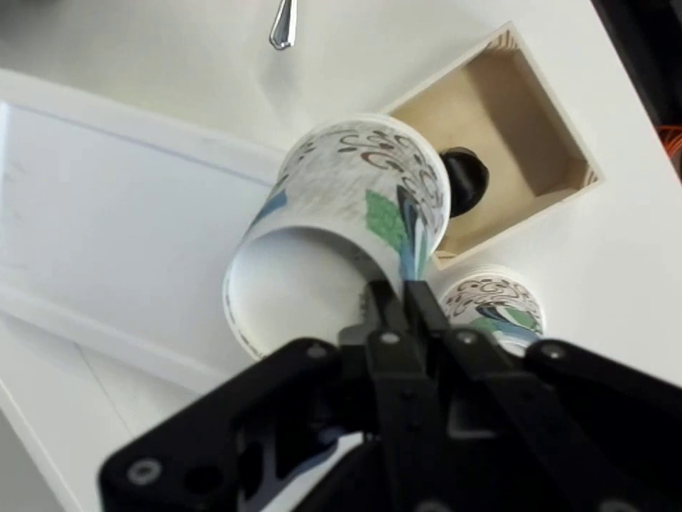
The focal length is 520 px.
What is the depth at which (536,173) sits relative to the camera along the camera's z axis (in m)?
0.44

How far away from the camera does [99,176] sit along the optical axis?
0.38 m

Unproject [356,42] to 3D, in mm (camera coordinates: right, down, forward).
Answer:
(13, -183, 450)

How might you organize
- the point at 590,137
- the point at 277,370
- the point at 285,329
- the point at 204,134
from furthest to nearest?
the point at 590,137
the point at 204,134
the point at 285,329
the point at 277,370

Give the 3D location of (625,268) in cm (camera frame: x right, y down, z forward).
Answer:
(23.3, 1.0, 44.9)

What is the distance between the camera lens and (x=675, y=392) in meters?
0.11

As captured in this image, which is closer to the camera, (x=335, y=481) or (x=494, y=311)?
(x=335, y=481)

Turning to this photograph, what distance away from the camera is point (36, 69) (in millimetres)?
508

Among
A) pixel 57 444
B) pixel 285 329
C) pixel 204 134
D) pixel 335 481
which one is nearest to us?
pixel 335 481

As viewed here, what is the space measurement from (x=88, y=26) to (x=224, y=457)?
528 mm

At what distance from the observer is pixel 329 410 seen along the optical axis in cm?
12.2

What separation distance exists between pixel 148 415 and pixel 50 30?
0.41m

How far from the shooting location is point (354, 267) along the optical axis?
0.17 meters

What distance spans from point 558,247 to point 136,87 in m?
0.41

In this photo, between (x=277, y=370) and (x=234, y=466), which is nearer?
(x=234, y=466)

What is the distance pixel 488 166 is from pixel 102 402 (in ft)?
1.55

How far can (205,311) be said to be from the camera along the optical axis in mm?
388

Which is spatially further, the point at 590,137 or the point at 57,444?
the point at 57,444

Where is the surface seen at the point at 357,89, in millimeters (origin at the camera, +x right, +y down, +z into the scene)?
(14, -145, 457)

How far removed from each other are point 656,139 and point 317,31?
285mm

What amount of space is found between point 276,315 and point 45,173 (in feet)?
1.00

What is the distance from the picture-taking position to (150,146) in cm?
36.4

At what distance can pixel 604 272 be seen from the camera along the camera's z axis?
45.2 cm
